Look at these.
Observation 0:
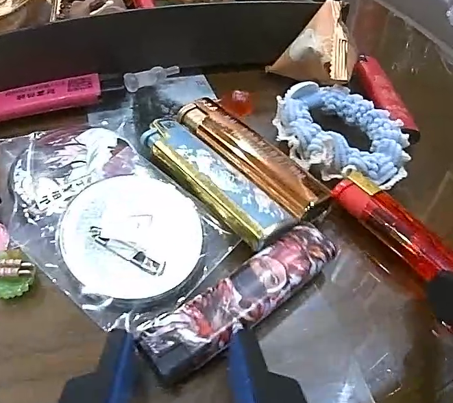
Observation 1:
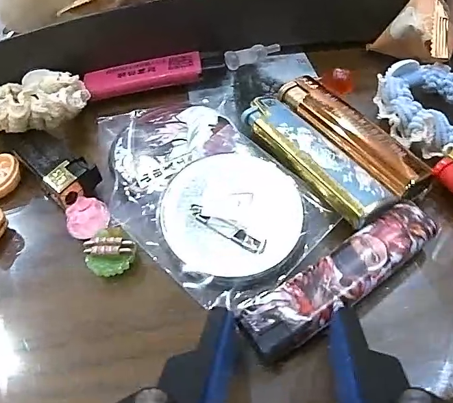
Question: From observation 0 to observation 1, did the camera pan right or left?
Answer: left

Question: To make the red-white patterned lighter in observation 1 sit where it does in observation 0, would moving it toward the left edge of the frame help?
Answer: yes

